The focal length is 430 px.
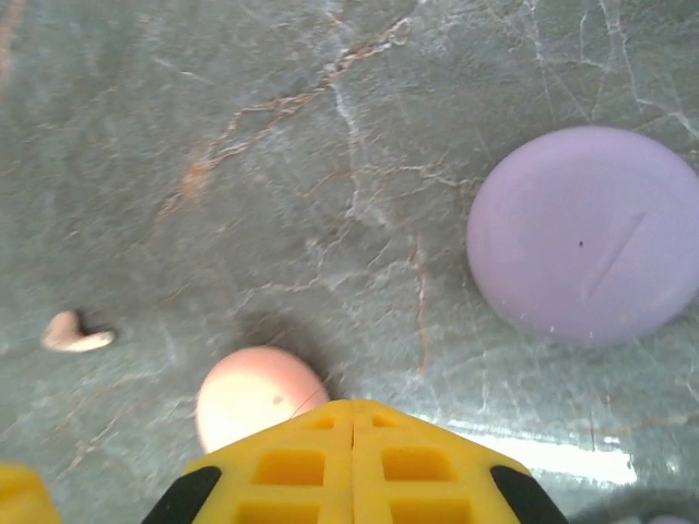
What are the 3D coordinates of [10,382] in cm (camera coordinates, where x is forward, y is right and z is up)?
(22.0, -17.9, -6.5)

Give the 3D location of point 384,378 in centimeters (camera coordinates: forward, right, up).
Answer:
(13.6, 1.0, -3.8)

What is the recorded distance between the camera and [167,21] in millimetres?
145

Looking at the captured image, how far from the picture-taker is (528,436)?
12.1 cm

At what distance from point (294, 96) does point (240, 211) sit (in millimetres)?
42

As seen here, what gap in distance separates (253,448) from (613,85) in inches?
4.32

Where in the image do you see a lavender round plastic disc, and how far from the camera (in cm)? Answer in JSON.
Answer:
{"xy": [585, 234], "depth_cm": 8.9}

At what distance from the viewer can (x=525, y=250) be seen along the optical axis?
0.094 metres

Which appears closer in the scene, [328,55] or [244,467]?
[244,467]

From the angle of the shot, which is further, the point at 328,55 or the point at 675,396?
the point at 328,55

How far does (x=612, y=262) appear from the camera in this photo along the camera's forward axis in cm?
8.7

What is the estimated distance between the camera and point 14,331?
21.1 centimetres

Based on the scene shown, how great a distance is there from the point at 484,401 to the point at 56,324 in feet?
0.584

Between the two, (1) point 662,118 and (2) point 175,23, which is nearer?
(1) point 662,118

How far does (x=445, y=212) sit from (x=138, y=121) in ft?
0.389

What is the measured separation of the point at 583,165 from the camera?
8.8 cm

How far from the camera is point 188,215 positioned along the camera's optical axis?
156 millimetres

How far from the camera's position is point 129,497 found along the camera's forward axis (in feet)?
0.647
